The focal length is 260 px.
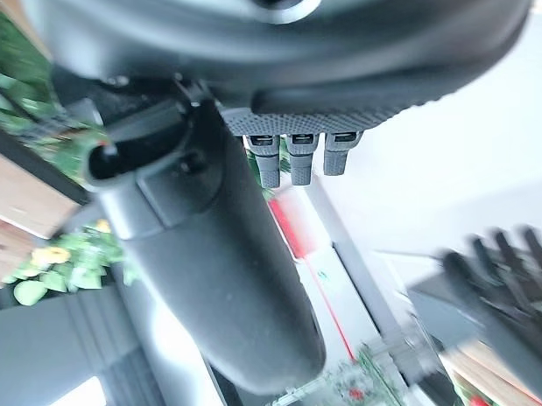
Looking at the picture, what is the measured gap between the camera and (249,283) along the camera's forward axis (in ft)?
0.245

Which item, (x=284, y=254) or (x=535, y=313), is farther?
(x=535, y=313)

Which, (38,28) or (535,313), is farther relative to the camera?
(535,313)

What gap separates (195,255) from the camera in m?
0.066

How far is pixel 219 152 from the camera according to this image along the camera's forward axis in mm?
66

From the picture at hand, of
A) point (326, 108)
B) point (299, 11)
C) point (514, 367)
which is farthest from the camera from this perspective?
point (514, 367)

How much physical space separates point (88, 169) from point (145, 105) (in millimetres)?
20

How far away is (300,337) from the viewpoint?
8.8 centimetres

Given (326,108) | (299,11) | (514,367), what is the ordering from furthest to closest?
1. (514,367)
2. (326,108)
3. (299,11)

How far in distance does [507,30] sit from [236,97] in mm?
56

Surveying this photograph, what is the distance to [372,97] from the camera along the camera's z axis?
6.3cm

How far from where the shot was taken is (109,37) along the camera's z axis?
48 mm

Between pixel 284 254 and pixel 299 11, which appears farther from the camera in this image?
pixel 284 254

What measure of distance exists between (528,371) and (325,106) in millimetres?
301

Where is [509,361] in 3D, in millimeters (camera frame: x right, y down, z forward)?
(213, 142, 229)

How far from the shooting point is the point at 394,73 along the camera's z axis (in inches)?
2.21

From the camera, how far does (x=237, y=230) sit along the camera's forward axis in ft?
0.233

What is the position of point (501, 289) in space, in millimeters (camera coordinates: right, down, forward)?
(230, 86, 262)

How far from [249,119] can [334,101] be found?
0.026 m

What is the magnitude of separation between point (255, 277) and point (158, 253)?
2.8 centimetres

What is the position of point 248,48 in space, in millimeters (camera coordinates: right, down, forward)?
(-4, -29, 51)

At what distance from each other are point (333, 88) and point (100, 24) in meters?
0.047

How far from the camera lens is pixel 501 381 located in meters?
0.657
